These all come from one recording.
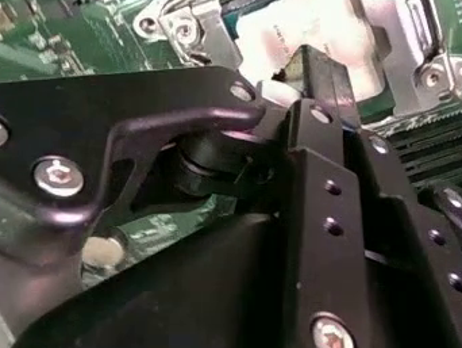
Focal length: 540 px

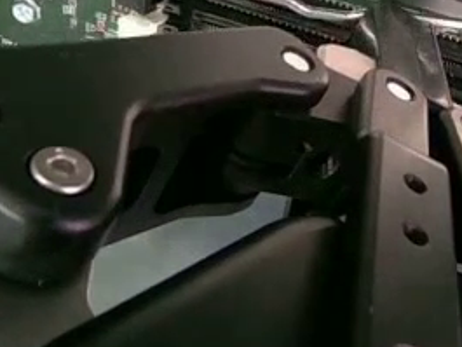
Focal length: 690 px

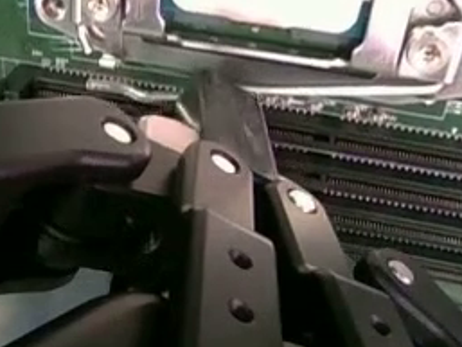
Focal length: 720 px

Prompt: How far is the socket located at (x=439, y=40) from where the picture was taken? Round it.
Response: 15cm

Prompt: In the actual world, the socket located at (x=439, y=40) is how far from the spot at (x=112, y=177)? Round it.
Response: 8cm

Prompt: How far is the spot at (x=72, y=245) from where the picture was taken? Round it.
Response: 11cm

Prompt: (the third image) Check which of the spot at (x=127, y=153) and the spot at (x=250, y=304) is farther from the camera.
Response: The spot at (x=127, y=153)

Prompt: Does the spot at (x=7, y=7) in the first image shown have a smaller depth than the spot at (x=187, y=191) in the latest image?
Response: No

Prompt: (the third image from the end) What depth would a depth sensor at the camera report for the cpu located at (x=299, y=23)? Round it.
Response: 16cm

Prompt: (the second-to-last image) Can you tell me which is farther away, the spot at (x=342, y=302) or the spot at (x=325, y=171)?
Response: The spot at (x=325, y=171)

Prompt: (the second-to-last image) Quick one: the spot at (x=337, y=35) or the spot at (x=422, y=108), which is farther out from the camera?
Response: The spot at (x=337, y=35)

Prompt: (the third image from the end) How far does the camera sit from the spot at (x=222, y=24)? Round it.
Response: 17cm

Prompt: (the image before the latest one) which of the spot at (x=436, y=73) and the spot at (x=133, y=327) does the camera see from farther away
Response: The spot at (x=436, y=73)

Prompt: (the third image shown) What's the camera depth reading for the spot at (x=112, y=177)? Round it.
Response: 11cm

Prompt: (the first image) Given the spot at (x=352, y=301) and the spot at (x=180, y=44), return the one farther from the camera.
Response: The spot at (x=180, y=44)

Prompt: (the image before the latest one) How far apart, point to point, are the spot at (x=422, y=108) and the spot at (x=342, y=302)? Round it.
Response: 5cm

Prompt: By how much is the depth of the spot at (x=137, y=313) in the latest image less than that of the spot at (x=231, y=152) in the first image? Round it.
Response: 3cm

